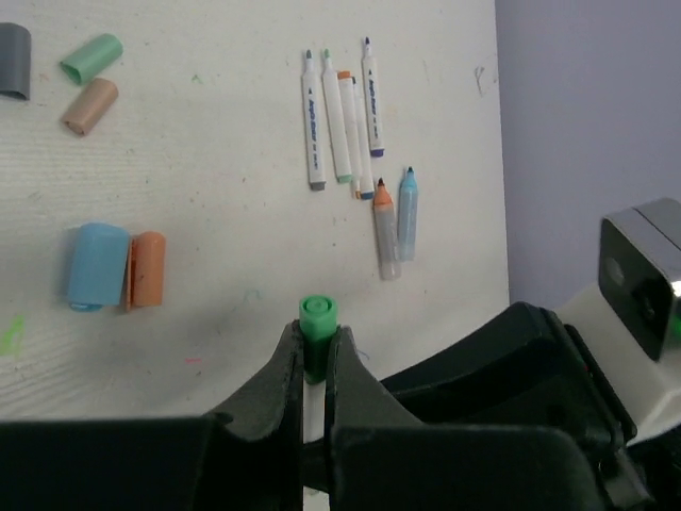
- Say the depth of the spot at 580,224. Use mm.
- It's 698 mm away.
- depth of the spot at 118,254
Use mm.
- Roughly 210 mm from the viewpoint.
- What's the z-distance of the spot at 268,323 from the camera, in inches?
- About 12.3 in.
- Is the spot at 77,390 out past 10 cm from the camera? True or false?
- True.
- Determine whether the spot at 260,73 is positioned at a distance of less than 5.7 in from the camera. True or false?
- False.
